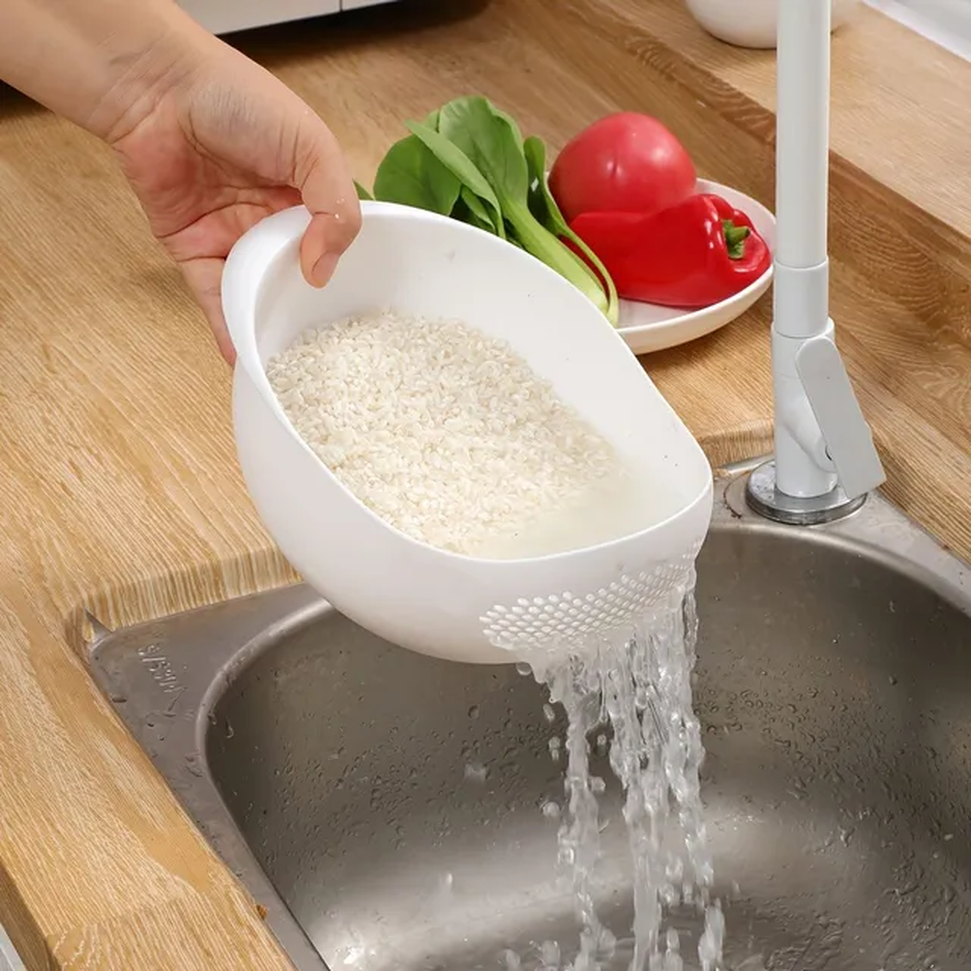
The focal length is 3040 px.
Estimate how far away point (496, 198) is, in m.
1.40
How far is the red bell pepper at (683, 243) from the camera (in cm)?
139.6
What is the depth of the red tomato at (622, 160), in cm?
143.3
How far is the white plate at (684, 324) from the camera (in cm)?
138.4
